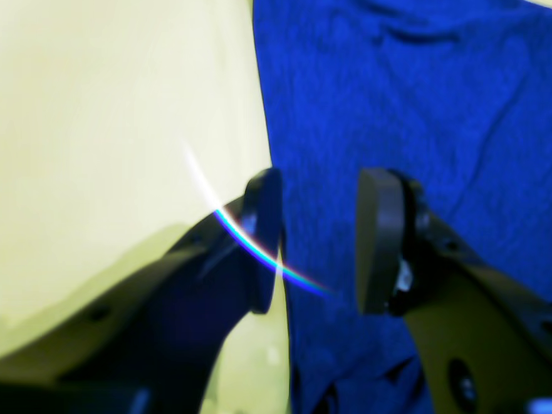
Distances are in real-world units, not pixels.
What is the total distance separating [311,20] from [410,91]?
8.1 cm

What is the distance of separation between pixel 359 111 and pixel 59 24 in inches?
6.26

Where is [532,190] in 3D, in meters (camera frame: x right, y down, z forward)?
(0.218, -0.014, 0.259)

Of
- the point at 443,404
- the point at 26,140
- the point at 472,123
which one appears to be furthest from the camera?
the point at 472,123

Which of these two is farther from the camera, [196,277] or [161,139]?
[161,139]

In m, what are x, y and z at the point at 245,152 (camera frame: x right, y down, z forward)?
(-0.016, -0.030, 0.193)

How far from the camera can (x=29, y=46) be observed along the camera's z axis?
0.168 metres

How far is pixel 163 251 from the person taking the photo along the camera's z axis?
18.0cm

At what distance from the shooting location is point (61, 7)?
17.1 cm

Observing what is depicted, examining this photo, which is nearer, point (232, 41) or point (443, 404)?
point (443, 404)

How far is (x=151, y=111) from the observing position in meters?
0.180

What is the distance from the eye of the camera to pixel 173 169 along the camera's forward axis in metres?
0.182

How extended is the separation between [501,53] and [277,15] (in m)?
0.190

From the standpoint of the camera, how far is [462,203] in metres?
0.237

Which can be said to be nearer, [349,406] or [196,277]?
[196,277]

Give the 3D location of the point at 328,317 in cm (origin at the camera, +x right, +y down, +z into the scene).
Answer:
(3.2, 6.7, 20.3)

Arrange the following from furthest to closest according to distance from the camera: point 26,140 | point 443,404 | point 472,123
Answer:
point 472,123
point 26,140
point 443,404

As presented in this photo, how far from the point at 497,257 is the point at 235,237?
0.791 feet

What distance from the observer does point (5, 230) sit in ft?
0.538

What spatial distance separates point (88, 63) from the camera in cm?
17.4

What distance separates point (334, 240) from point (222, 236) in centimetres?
12.5

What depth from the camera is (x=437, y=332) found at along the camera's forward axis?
0.079 m

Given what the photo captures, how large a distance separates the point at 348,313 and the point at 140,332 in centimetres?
16.3
